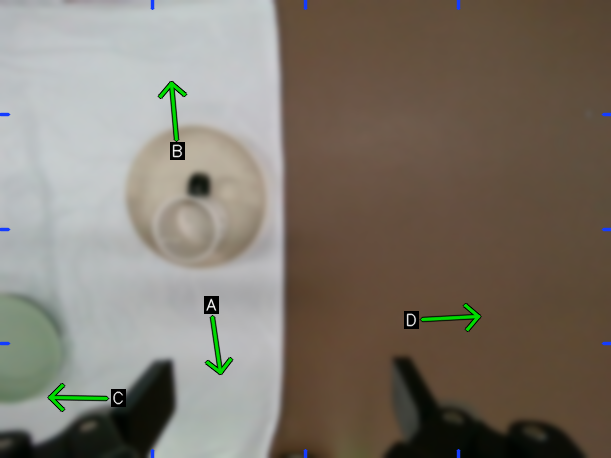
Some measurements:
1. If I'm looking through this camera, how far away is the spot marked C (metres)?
0.667
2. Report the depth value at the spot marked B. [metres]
0.584
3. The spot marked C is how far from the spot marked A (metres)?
0.321
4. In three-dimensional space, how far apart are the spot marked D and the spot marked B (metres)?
0.631
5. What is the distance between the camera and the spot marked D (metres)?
0.616
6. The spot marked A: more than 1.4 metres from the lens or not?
Nope.
